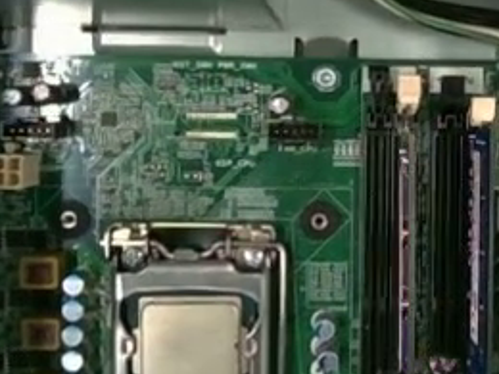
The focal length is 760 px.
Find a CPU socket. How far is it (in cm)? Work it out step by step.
Pixel: (196, 290)
Endpoints: (116, 335), (279, 335)
Span in the image = 279 − 116 = 163 px
Actual span ≈ 4.7 cm
Depth = focal length × actual span ÷ span in the image = 760 × 4.7 ÷ 163 = 21.9 cm
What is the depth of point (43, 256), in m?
0.221
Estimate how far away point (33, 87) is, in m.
0.224
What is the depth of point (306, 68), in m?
0.230
